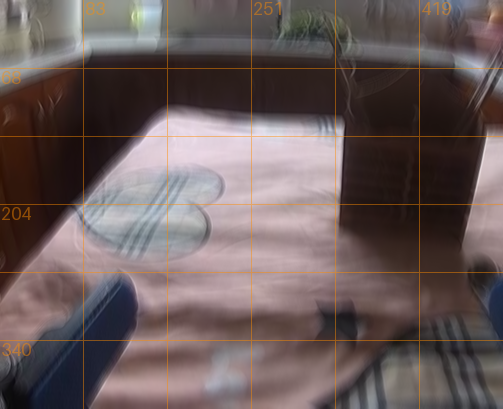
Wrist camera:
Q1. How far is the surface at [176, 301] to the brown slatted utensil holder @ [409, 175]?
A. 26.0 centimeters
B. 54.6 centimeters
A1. A

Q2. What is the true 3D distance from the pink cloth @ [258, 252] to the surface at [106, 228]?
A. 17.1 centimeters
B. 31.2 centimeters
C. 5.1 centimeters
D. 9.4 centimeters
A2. A

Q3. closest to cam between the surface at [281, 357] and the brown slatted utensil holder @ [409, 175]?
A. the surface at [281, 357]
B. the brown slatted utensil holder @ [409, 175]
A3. A

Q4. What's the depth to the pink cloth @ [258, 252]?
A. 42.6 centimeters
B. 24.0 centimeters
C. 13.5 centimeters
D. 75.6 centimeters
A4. A

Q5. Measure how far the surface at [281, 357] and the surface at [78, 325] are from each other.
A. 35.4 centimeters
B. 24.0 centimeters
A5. B

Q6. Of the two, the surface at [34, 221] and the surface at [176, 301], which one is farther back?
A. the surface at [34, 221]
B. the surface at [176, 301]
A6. A

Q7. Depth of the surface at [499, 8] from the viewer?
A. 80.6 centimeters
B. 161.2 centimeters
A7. B

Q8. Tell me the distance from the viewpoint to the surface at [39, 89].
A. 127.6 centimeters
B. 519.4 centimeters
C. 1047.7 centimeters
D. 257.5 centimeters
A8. A

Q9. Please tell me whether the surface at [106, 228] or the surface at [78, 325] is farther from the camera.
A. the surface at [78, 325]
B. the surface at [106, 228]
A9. B

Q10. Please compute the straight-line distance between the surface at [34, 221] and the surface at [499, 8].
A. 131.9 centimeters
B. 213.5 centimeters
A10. B

